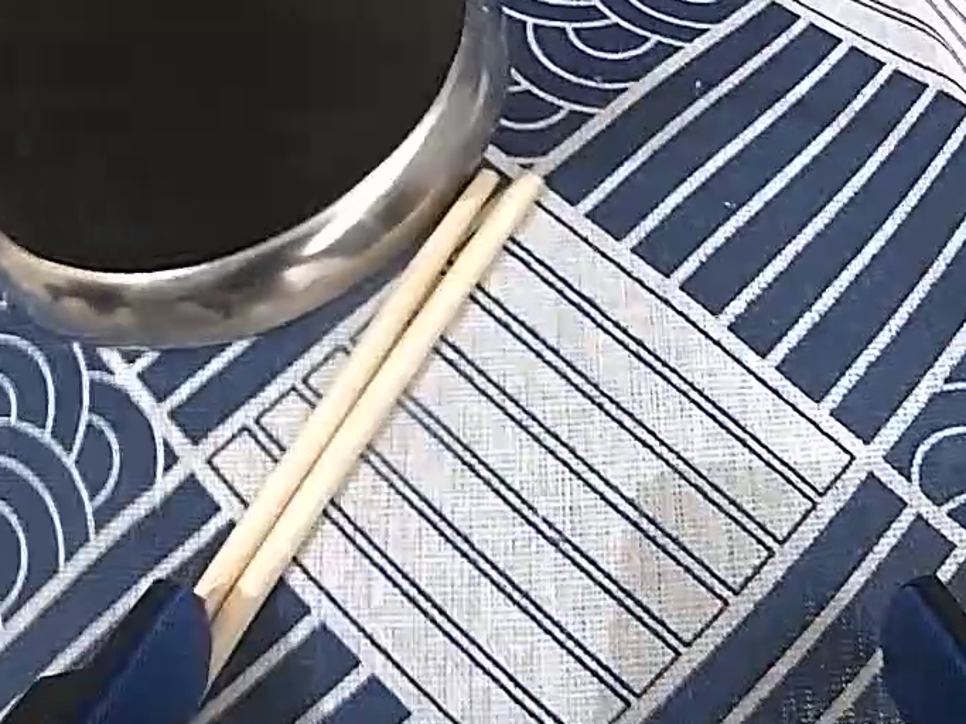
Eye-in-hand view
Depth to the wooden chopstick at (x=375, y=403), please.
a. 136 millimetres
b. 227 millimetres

a.

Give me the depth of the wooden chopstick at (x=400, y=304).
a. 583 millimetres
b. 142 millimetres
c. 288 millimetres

b.

